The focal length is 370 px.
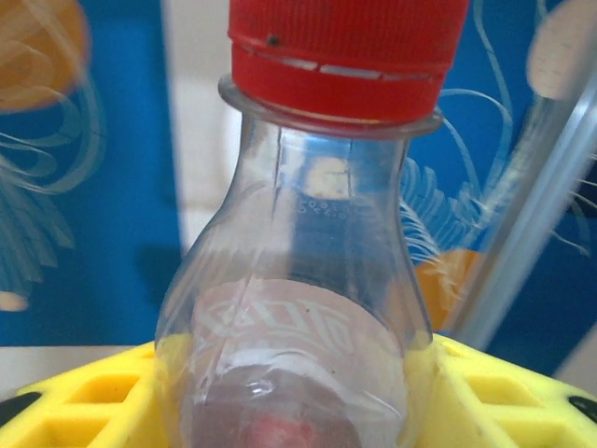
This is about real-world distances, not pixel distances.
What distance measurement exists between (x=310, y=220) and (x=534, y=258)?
46.0cm

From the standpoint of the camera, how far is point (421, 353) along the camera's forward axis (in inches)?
2.91

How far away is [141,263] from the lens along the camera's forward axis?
0.441m

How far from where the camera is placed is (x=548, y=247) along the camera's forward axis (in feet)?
1.363

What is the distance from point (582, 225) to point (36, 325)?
66.2cm

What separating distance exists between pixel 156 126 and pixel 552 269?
450 mm

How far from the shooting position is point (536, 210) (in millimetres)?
406

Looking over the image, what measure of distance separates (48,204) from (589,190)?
1.840 ft

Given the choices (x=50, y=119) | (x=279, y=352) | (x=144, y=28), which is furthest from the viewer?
(x=50, y=119)

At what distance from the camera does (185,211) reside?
0.406 m

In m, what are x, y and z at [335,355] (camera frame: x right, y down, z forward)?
(0.007, 0.023, 0.063)

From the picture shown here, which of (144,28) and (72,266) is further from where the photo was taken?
(72,266)

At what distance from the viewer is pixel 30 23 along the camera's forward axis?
0.298 m

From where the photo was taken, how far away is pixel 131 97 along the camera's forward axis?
33.5 centimetres

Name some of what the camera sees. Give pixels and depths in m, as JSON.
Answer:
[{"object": "red-capped bottle", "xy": [298, 279], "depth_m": 0.067}]

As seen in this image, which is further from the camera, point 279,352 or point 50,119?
point 50,119

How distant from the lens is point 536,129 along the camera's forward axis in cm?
38.6

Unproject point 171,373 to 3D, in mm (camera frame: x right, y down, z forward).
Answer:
(-24, 29, 70)
